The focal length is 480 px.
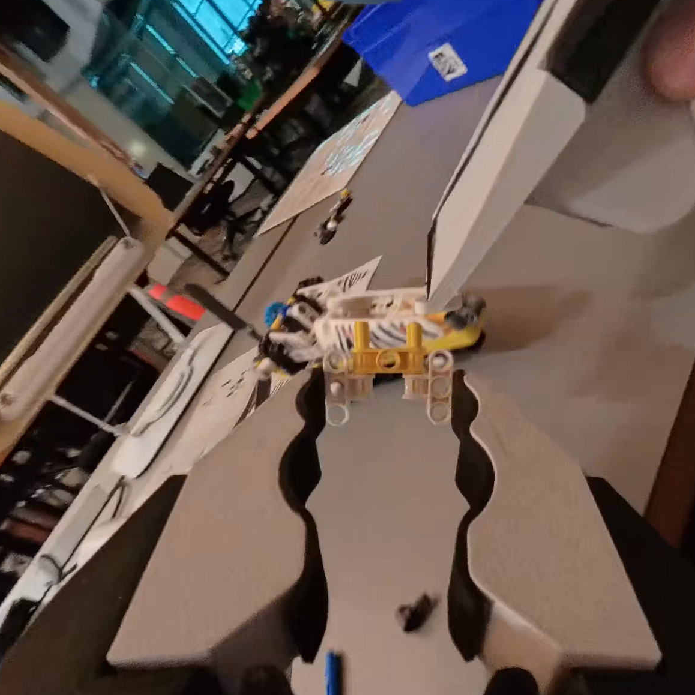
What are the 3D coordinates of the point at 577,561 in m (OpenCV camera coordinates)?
(0.036, 0.033, 0.068)

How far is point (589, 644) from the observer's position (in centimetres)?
5.6

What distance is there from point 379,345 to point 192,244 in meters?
4.890

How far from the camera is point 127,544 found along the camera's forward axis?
0.257 ft

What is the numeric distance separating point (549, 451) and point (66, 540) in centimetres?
68.3

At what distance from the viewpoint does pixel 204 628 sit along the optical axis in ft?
0.207

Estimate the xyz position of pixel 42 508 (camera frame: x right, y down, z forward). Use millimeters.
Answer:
(-2224, 1217, 3679)

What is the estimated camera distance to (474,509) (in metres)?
0.101

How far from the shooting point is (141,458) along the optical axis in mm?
566

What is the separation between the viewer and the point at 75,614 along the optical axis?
0.067m

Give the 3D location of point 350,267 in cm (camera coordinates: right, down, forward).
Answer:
(0.6, -6.9, 45.6)

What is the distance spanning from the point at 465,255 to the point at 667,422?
87mm

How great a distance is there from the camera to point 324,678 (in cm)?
18.1

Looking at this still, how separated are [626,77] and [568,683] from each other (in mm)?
133

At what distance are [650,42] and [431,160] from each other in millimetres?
364

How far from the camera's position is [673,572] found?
0.213ft

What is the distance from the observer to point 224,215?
5.210 metres
